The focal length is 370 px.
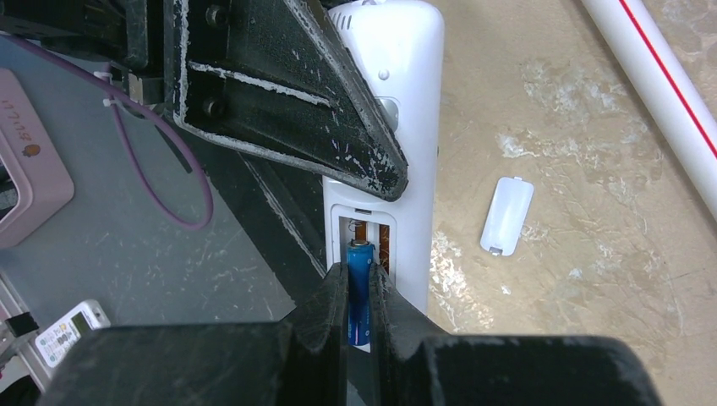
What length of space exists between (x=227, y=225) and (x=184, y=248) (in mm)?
68

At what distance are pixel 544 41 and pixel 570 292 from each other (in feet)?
0.627

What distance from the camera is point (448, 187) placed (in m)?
0.304

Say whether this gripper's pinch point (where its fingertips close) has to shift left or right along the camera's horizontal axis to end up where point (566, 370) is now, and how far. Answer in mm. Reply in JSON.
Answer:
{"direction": "right", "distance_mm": 19}

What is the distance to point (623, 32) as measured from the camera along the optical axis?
0.747ft

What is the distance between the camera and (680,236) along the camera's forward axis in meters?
0.258

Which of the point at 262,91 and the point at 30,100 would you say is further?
the point at 30,100

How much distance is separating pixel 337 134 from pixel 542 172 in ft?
0.708

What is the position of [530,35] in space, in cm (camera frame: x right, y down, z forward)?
(12.0, -12.6, 26.6)

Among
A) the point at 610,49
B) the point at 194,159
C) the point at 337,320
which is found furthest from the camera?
the point at 194,159

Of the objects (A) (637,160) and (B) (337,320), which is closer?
(B) (337,320)

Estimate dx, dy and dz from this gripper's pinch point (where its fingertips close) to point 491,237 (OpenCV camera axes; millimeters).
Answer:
(103, -3, 145)

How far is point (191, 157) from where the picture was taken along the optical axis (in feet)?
1.243

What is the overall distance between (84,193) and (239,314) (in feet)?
0.821

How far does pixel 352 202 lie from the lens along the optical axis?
0.136 metres

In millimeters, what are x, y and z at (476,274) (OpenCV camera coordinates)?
(94, 56, 309)

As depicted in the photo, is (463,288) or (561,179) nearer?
(561,179)

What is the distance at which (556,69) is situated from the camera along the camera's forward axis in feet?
0.867

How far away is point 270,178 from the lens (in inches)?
14.15

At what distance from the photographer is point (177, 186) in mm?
395

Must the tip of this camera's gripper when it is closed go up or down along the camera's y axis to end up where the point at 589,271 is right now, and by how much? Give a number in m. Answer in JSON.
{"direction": "down", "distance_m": 0.022}

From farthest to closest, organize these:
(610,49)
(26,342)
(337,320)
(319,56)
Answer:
(26,342) → (610,49) → (319,56) → (337,320)

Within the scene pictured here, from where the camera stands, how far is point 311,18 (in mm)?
106

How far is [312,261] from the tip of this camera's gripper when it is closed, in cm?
21.6

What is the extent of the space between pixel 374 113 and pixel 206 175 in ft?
1.031

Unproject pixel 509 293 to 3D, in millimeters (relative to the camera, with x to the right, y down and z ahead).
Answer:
(119, 70, 303)

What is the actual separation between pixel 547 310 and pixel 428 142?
23.8cm
